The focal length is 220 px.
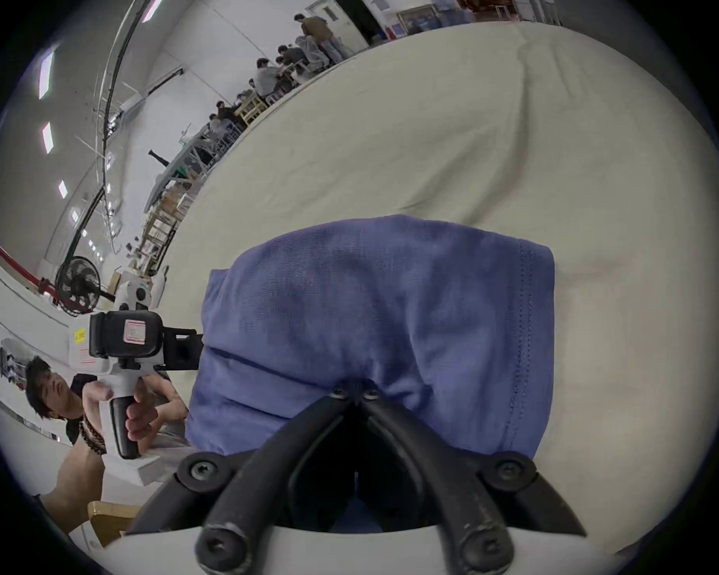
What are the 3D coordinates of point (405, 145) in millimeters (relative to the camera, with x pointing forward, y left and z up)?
(184, -46, 139)

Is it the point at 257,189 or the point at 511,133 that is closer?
the point at 511,133

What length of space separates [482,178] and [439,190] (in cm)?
3.3

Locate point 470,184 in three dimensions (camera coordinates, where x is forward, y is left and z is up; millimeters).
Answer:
(131, -79, 72)

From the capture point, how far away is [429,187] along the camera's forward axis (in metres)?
0.149

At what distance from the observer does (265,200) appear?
11.57 inches

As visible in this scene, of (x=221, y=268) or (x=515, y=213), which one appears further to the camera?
(x=221, y=268)

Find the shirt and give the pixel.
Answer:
(385, 309)

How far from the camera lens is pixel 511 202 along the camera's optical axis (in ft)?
0.368

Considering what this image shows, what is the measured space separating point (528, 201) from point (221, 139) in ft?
23.533

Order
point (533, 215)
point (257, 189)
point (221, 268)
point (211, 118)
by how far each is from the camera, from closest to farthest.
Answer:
point (533, 215), point (221, 268), point (257, 189), point (211, 118)

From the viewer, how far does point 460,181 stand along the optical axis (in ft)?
0.448

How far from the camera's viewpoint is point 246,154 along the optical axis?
22.30 inches

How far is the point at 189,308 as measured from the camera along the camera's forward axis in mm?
315

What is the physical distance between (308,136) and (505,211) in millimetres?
357

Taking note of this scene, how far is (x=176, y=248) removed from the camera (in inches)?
24.87

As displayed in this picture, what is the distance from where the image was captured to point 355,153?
0.221 metres

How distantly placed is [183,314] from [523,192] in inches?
19.79
